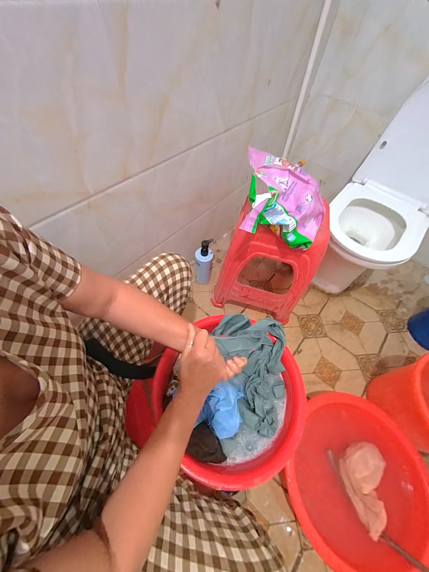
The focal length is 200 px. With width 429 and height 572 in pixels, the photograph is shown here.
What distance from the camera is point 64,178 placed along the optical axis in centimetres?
44.6

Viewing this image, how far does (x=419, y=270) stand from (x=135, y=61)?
1.576m

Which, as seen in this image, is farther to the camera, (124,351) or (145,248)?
(145,248)

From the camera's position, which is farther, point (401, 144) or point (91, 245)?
point (401, 144)

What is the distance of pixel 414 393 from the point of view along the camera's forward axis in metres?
0.649

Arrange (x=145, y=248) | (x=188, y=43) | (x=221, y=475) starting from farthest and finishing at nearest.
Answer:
(x=145, y=248), (x=188, y=43), (x=221, y=475)

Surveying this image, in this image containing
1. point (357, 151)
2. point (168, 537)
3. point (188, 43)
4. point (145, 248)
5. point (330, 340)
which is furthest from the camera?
point (357, 151)

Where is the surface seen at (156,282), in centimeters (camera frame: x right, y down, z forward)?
(-13.0, -0.9, 45.7)

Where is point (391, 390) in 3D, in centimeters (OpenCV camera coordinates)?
(63.5, 37.4, 73.0)

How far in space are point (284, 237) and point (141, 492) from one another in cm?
59.1

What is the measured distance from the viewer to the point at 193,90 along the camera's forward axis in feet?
1.729

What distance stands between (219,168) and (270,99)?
0.340 m

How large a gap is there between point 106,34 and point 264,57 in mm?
605

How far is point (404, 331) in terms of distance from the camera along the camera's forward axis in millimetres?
978

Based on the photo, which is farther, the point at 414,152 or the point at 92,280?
the point at 414,152

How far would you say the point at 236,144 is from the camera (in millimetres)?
856

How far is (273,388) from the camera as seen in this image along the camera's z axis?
0.524 m

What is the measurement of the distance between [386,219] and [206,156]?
0.823 metres

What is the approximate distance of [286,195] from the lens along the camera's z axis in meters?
0.539

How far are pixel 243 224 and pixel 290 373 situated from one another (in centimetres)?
39.4

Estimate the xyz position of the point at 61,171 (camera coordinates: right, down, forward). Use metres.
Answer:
(-0.326, -0.245, 0.434)

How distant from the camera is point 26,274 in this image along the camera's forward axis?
23.2 cm

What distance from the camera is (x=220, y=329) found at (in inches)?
21.27
